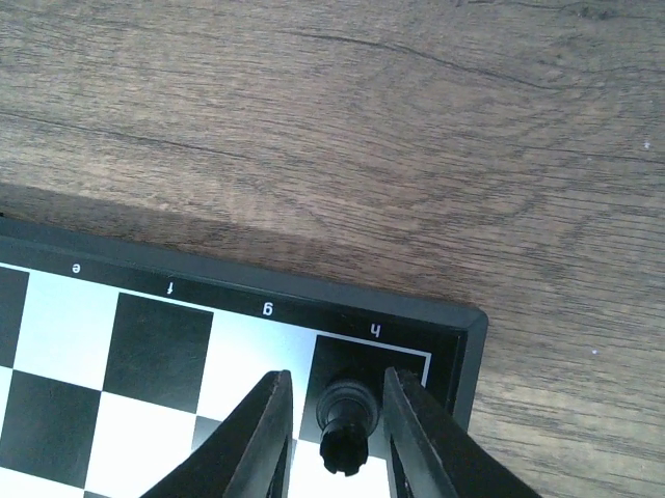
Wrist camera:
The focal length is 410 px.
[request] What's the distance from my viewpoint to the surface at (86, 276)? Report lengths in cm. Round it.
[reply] The surface at (86, 276) sits about 13 centimetres away.
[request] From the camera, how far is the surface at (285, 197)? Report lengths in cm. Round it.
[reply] 14 centimetres.
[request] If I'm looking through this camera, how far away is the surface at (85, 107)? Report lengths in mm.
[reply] The camera is 146 millimetres from the surface at (85, 107).
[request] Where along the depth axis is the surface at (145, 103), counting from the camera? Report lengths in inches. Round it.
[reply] Approximately 6 inches.
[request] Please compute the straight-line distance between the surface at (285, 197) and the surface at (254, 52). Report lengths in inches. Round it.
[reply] Somewhere around 2 inches.
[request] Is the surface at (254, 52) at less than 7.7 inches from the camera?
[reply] Yes.
